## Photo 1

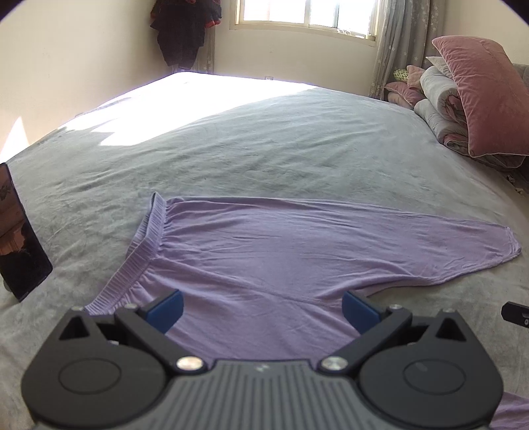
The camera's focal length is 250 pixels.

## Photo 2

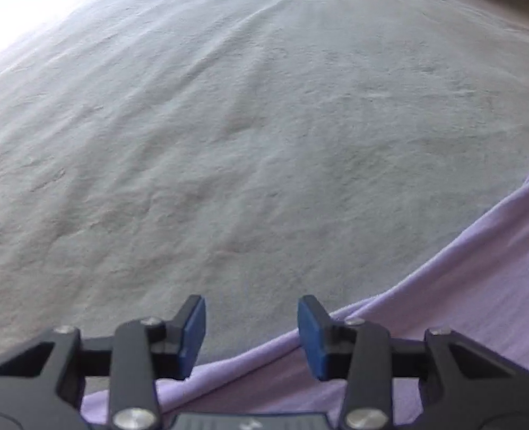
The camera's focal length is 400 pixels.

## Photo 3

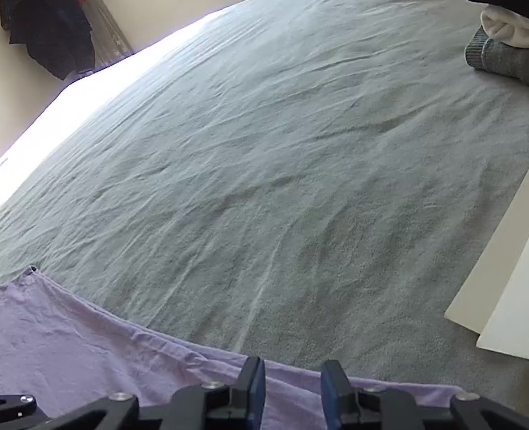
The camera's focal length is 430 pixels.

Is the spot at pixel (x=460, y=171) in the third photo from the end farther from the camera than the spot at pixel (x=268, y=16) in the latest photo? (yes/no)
no
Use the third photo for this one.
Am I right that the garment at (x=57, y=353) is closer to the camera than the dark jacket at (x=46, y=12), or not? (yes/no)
yes
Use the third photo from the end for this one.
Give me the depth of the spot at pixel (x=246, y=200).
roughly 35.7 cm
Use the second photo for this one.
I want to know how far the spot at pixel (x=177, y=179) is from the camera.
roughly 25.6 cm
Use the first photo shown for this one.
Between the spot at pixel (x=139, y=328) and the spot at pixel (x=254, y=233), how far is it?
roughly 24.0 cm
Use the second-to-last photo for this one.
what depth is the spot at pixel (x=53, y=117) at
roughly 31.3 cm
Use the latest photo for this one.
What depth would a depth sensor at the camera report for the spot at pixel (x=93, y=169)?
roughly 65.6 cm
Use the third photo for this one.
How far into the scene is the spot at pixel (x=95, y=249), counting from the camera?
roughly 42.8 cm
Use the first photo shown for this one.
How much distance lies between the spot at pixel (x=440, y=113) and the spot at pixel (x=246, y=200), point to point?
roughly 97.6 cm
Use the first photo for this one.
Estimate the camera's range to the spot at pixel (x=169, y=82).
roughly 113.1 cm
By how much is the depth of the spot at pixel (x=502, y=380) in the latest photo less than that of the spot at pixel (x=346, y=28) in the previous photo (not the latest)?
29.8 cm
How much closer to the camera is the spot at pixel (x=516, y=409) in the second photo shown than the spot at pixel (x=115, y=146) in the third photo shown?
63.6 cm
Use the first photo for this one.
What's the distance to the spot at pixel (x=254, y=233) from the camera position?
roughly 30.8 cm
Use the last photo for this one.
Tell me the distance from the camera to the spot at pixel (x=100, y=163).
roughly 66.4 cm
